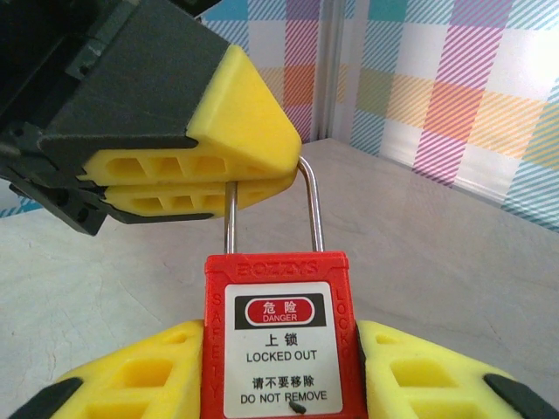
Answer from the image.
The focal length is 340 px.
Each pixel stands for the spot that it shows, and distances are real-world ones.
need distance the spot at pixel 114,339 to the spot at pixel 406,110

about 24.3in

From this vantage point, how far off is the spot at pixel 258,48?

about 26.5in

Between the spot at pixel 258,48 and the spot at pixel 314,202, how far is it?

about 25.5in

